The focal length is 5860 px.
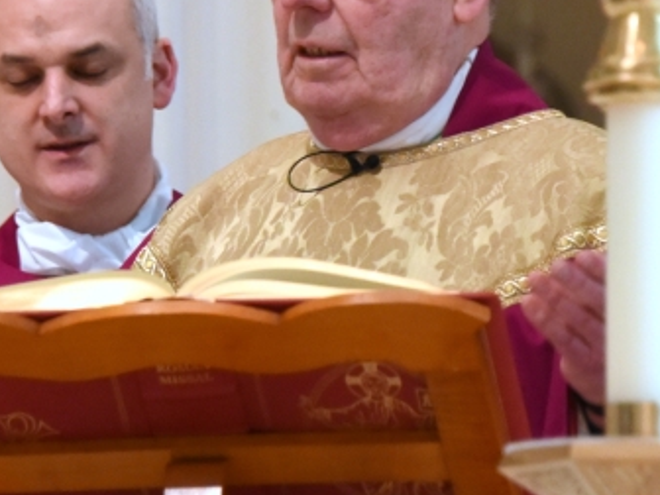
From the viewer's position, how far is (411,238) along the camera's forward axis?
891 cm

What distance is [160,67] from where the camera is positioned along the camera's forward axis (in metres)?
11.2

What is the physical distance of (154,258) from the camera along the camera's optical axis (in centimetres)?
957

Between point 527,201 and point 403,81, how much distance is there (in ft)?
1.19

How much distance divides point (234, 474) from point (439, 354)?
0.37 meters

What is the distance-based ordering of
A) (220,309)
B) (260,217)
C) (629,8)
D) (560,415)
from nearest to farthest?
(629,8), (220,309), (560,415), (260,217)

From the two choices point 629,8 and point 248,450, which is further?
point 248,450

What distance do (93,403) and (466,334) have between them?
1.77ft

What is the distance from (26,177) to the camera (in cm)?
1074

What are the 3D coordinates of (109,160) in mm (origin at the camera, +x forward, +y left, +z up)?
(10712, 404, 160)

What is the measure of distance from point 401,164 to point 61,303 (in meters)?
3.24

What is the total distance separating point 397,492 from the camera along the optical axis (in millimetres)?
5877

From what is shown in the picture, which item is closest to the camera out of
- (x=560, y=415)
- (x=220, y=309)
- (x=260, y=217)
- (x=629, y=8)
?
(x=629, y=8)

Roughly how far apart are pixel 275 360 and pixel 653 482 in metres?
1.29

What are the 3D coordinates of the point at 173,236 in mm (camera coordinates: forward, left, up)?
(9599, 256, 18)

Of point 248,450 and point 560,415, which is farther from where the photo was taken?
point 560,415

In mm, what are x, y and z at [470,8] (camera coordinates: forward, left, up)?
(9001, -216, 366)

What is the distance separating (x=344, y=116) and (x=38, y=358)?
11.1ft

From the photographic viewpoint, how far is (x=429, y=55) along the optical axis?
9008 millimetres

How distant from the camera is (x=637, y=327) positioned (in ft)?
14.3

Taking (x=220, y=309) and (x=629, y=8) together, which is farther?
(x=220, y=309)

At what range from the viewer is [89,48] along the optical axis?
10677 mm

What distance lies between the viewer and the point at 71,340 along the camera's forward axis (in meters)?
5.69
